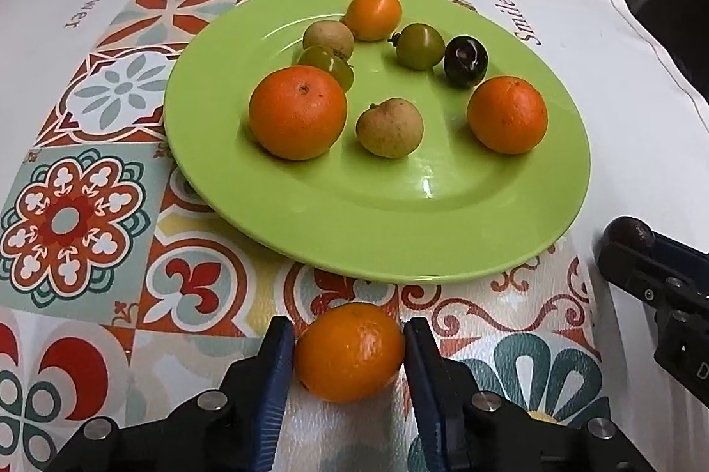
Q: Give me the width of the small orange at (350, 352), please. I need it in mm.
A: 34 millimetres
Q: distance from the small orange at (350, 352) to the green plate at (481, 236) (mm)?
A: 71 millimetres
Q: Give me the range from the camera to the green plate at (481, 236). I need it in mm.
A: 145 millimetres
